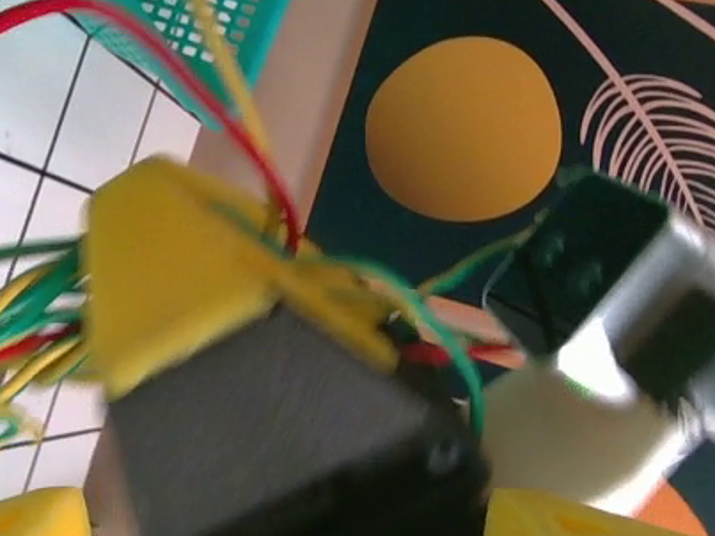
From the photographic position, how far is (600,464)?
145 mm

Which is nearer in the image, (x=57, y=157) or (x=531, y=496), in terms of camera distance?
(x=531, y=496)

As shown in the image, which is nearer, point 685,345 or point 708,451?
point 685,345

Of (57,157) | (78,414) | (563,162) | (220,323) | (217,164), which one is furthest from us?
(217,164)

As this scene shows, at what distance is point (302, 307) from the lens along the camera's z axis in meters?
0.119

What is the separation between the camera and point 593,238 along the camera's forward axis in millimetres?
156

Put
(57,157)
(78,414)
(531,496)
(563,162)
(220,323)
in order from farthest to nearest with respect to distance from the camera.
(563,162) → (78,414) → (57,157) → (220,323) → (531,496)

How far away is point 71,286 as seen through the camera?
128mm

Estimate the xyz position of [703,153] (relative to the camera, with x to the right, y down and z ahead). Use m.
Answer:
(0.290, -0.097, 0.626)

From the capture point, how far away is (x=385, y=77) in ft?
2.247

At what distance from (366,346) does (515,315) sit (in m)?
0.048

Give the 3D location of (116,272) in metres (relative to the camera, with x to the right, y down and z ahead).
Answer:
(-0.042, 0.001, 0.119)

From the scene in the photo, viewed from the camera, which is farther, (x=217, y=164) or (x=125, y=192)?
(x=217, y=164)

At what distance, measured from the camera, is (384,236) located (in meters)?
0.668

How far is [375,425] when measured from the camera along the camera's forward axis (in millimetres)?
123

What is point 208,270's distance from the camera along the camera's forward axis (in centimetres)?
11.5

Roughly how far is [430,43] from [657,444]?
1.945 feet

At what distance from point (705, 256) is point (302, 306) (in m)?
0.079

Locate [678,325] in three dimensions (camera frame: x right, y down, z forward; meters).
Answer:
(0.061, 0.011, 0.141)

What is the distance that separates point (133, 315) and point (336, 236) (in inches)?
22.10

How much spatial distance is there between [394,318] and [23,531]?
0.094m

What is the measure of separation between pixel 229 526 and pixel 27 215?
38.5cm

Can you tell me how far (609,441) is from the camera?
0.146 meters
